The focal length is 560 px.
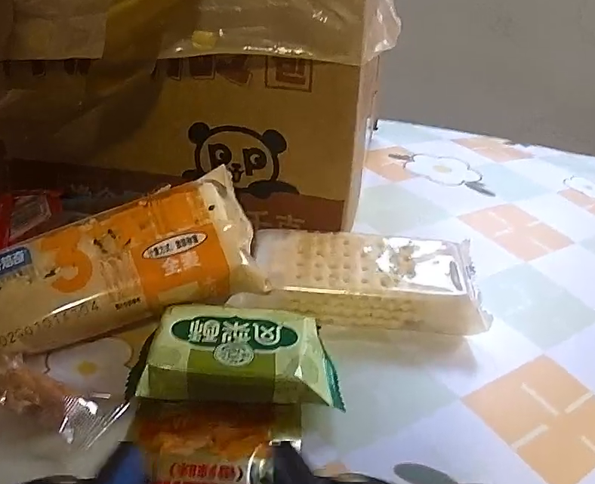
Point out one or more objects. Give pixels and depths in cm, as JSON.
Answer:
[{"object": "orange cracker pack", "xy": [107, 278], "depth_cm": 20.0}]

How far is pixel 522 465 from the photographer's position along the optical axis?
0.18 m

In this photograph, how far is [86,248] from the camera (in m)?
0.20

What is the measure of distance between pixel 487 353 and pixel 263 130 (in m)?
0.14

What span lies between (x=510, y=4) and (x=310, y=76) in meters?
1.37

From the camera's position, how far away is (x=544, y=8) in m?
1.33

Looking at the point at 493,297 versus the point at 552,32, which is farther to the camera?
the point at 552,32

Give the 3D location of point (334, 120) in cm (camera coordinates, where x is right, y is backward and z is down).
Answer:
(1.7, -24.8, -5.4)

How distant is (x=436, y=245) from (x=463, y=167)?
6.66 inches

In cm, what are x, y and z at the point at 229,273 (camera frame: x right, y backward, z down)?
(-2.6, -21.3, 1.2)

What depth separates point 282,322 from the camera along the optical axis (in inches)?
8.15

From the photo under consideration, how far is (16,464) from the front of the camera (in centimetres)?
16.2

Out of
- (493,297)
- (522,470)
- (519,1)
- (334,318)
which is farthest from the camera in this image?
(519,1)

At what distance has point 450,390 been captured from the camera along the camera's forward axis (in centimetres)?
21.2

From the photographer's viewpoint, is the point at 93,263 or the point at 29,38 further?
the point at 29,38

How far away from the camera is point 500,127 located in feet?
4.98

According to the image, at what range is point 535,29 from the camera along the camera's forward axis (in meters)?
1.36

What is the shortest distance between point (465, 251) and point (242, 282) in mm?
116
